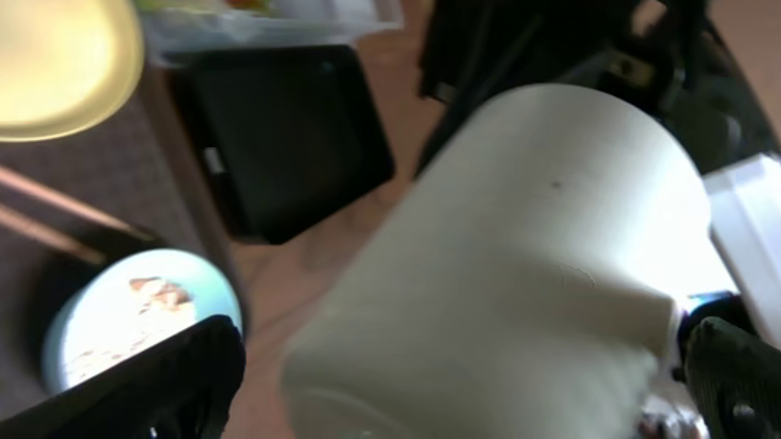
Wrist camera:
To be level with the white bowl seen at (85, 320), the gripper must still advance 16.5 cm.
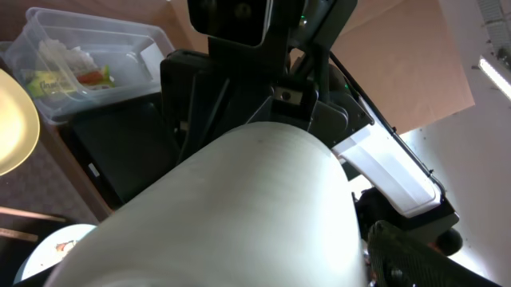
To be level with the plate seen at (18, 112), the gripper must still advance 27.4 cm.
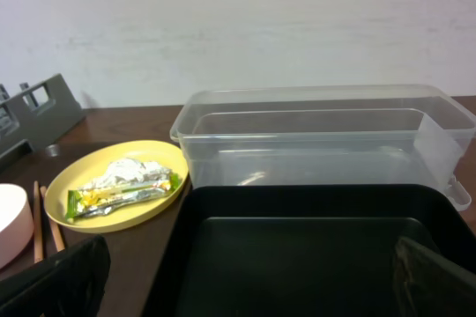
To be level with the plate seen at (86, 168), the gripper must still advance 30.6 cm.
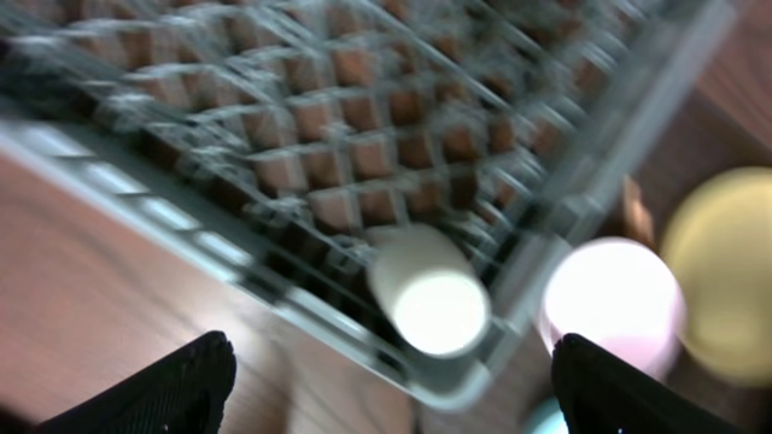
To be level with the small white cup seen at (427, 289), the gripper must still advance 12.0 cm.
